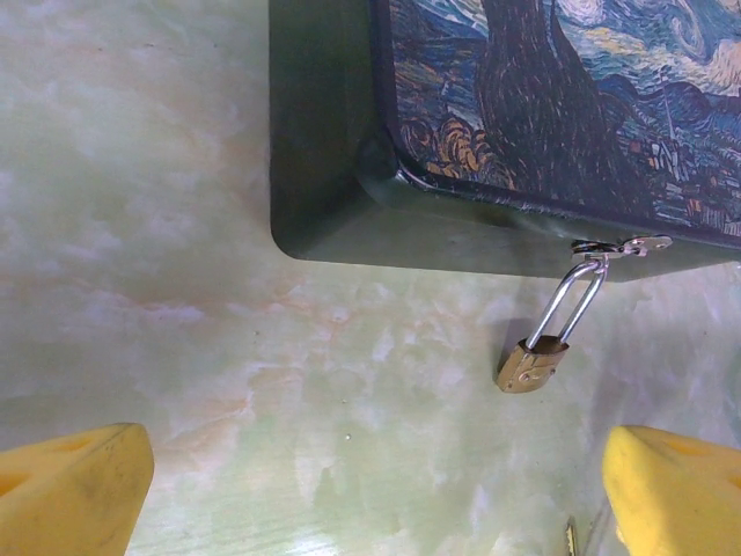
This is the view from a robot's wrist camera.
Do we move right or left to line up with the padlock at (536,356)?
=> right
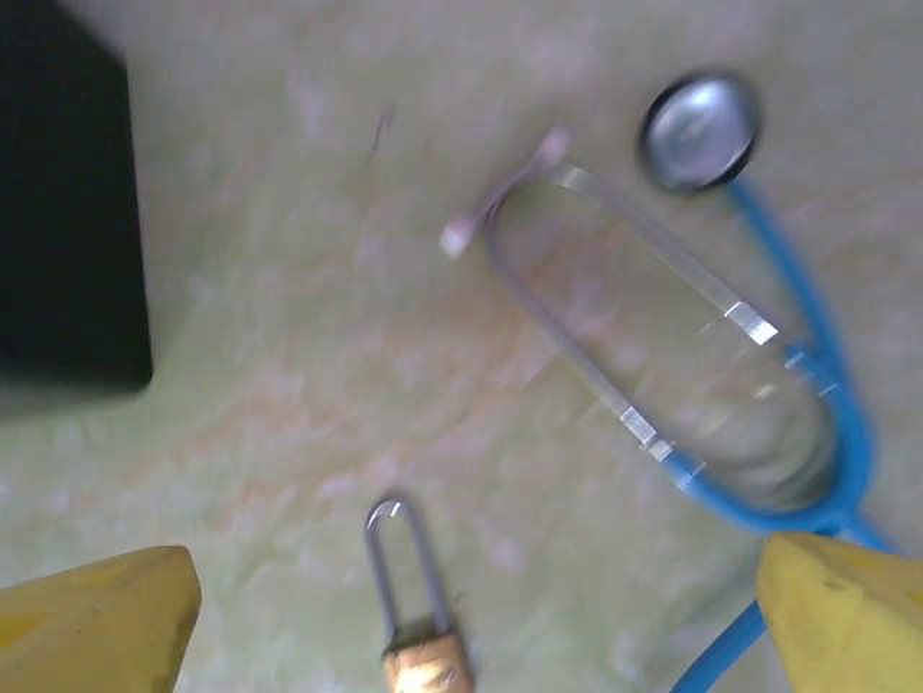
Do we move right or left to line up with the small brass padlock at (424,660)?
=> left
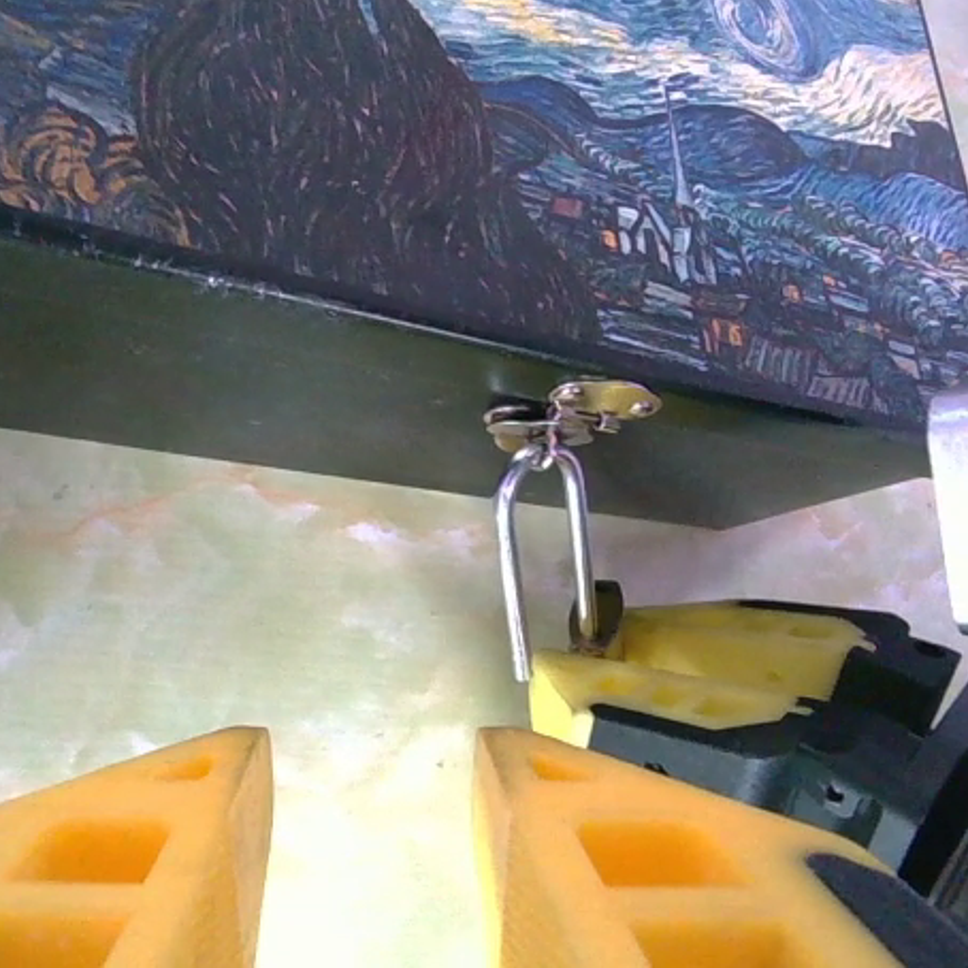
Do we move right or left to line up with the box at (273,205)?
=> left
